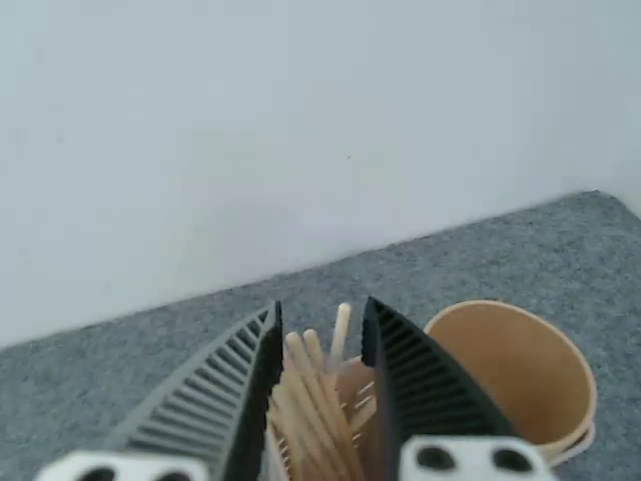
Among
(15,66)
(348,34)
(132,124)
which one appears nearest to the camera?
(15,66)

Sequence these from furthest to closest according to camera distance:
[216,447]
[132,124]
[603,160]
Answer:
[603,160], [132,124], [216,447]

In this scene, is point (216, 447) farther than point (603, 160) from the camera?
No

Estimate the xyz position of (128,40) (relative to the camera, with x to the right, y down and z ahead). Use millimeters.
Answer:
(-123, -130, 293)

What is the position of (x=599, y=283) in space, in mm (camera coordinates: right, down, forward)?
(313, 46, 507)

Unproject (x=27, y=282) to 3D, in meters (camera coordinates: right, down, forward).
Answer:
(-0.242, 0.034, 0.377)

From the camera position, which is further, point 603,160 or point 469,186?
point 603,160

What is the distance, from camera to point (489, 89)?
45.9 centimetres

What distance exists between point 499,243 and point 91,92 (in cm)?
45.9

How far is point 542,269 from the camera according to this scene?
20.52 inches

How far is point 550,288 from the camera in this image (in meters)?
0.50

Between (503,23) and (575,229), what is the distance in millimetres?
295

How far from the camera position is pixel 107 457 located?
7.1 centimetres

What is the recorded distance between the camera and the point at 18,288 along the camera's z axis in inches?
14.83

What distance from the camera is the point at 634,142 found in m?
0.62

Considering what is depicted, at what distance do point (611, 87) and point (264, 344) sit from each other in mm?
596

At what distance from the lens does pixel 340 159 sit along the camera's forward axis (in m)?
0.44

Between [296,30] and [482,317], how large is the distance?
0.801ft

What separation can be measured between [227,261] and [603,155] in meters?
0.53

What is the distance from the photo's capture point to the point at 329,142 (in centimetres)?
41.7

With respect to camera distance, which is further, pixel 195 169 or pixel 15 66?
pixel 195 169

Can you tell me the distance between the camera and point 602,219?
60.0cm

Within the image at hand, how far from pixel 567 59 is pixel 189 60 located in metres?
0.39
